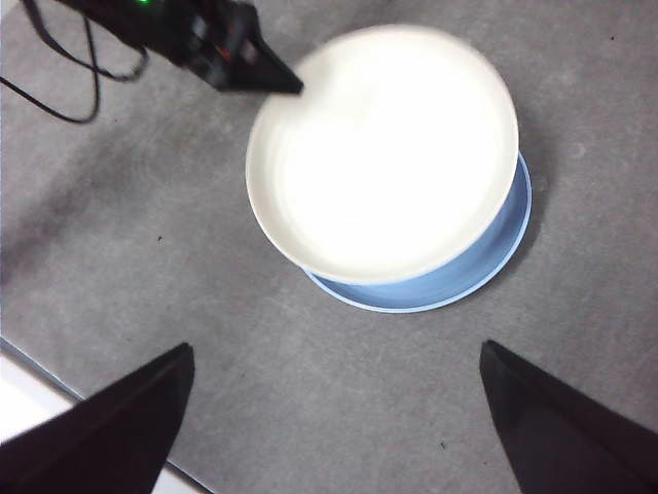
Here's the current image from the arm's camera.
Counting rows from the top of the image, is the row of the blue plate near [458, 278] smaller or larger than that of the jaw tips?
smaller
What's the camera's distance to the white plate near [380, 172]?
roughly 0.375 m
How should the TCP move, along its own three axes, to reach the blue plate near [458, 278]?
right: 0.092 m, down: 0.079 m, forward: 0.216 m
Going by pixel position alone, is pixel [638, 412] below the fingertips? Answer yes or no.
yes
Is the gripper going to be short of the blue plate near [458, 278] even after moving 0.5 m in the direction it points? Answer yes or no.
no
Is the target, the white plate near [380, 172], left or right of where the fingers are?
right
